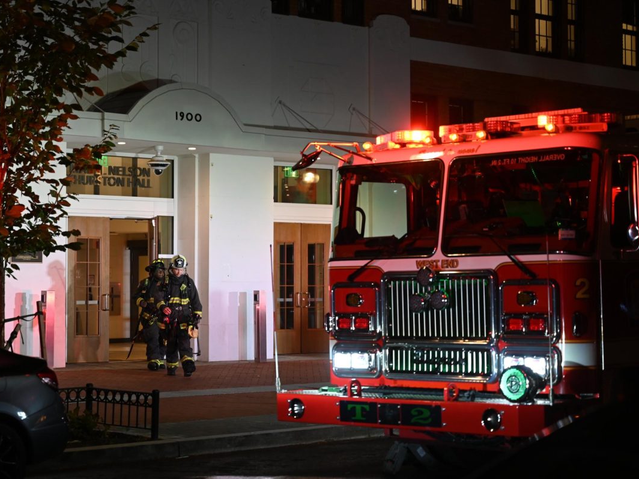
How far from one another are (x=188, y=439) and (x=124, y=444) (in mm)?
715

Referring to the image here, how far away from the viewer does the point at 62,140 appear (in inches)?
462

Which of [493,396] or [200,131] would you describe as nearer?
[493,396]

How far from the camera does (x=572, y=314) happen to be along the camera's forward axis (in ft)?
27.4

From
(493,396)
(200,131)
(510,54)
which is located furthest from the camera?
(510,54)

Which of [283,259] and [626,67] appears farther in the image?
[626,67]

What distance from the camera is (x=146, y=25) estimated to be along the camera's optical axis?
64.6 feet

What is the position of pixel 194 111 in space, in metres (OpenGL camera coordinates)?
(-2.13, 2.18, -19.10)

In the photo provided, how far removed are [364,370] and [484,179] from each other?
188 cm

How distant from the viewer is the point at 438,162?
9437mm

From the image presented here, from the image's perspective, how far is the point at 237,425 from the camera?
1240cm

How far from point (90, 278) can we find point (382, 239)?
1140 cm

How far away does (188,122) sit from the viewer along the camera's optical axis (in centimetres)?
1905

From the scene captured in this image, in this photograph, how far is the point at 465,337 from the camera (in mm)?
8767

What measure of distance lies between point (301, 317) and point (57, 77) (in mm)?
12135

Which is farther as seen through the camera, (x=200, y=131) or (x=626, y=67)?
(x=626, y=67)

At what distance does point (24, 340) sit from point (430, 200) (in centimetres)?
1050

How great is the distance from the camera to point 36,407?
8.94 metres

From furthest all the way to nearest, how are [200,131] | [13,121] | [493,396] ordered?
[200,131] → [13,121] → [493,396]

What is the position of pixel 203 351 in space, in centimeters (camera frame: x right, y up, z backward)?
(-213, -205, -2044)

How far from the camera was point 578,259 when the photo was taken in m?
8.40

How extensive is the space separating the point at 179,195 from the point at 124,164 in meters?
1.25

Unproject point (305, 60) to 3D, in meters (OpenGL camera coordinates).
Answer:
(-0.26, 3.42, -21.36)
